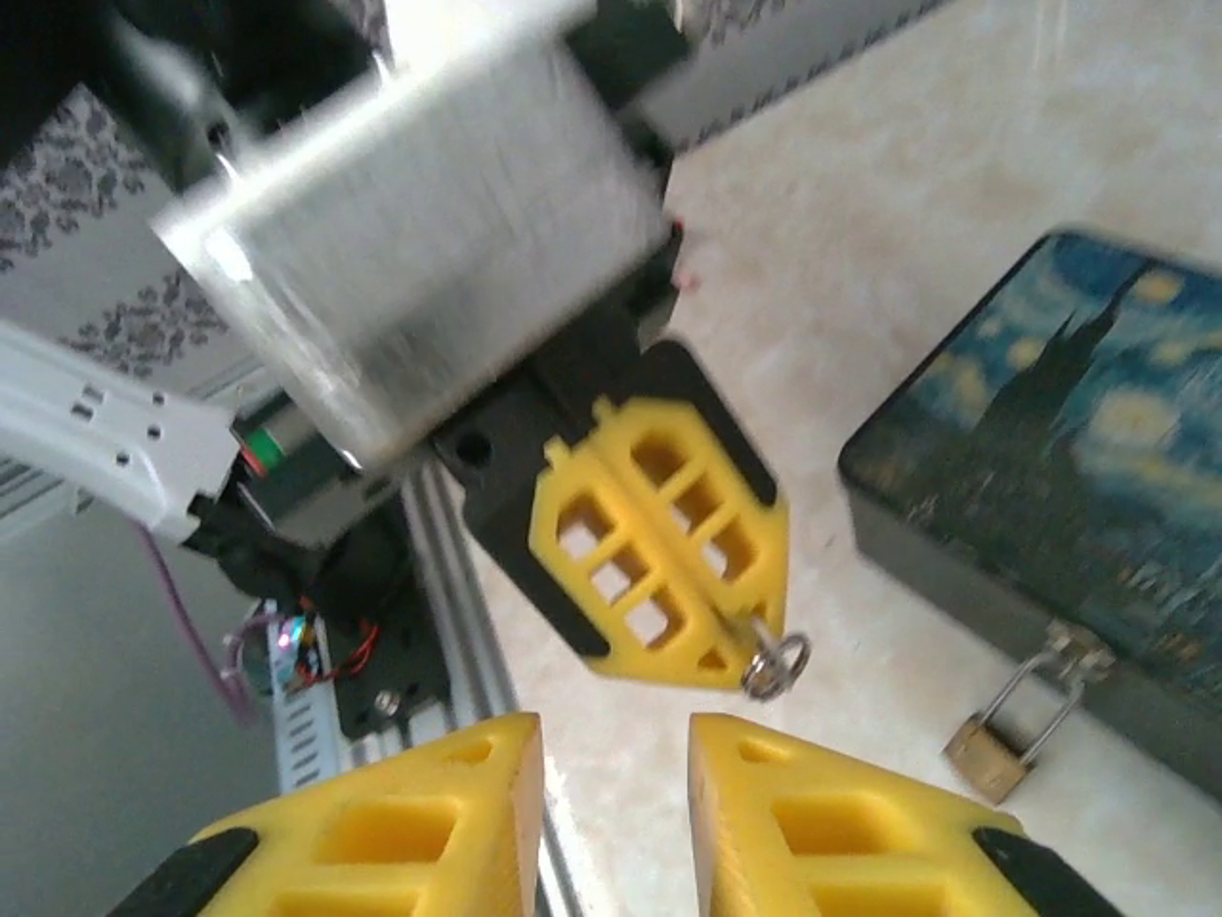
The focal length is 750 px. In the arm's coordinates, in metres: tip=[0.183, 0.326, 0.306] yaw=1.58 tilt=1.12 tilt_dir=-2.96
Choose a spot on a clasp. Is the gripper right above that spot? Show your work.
Clasp: at (1070, 660)
Going straight down, the gripper lands: below the image
Offset right in the image ≈ 0.107 m
Offset up in the image ≈ 0.082 m
Image right, in the arm's axes = (cos(yaw), sin(yaw)) = (cos(1.58), sin(1.58)) = (-0.009, 1.000)
Image up, in the arm's axes = (-sin(yaw), cos(yaw)) = (-1.000, -0.009)
Move = offset right · image right + offset up · image up = 0.107 · (-0.009, 1.000) + 0.082 · (-1.000, -0.009) = (-0.083, 0.106) m
New position = tip + move = (0.183, 0.326) + (-0.083, 0.106) = (0.100, 0.432) m
Distance to move = √((-0.083)² + 0.106²) = 0.135 m
Lined up (within 0.02 m)? 0.135 ≥ 0.02, so no
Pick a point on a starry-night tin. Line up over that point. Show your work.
Starry-night tin: at (1070, 461)
Going straight down, the gripper lands: below the image
Offset right in the image ≈ 0.128 m
Offset up in the image ≈ 0.155 m
Image right, in the arm's axes = (cos(yaw), sin(yaw)) = (cos(1.58), sin(1.58)) = (-0.009, 1.000)
Image up, in the arm's axes = (-sin(yaw), cos(yaw)) = (-1.000, -0.009)
Move = offset right · image right + offset up · image up = 0.128 · (-0.009, 1.000) + 0.155 · (-1.000, -0.009) = (-0.156, 0.127) m
New position = tip + move = (0.183, 0.326) + (-0.156, 0.127) = (0.027, 0.453) m
Distance to move = √((-0.156)² + 0.127²) = 0.201 m
Lined up before the move (within 0.02 m)? 0.201 ≥ 0.02, so no
